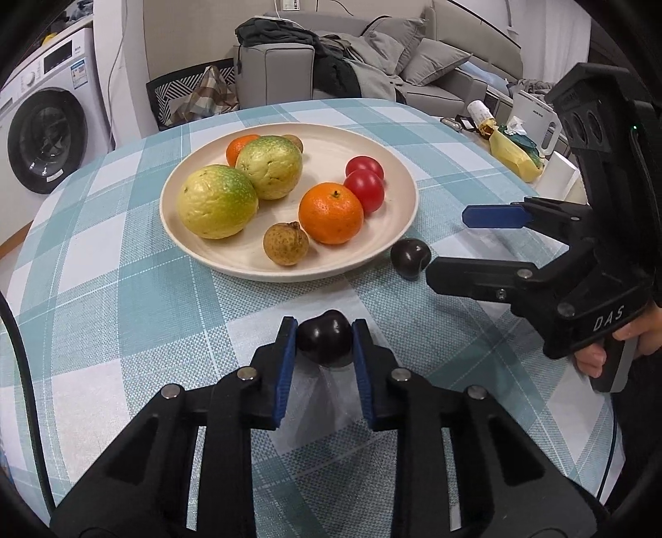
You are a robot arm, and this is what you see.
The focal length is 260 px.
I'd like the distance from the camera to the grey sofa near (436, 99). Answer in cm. Depth: 101.1 centimeters.
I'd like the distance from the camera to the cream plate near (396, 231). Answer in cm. Depth: 15.4 centimeters.
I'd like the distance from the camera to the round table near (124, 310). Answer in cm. Depth: 12.6 centimeters.
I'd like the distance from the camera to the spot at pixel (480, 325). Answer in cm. Depth: 13.8 centimeters.
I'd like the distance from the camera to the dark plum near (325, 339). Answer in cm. Depth: 10.8 centimeters.
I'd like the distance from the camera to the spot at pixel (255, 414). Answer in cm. Depth: 6.6 centimeters.
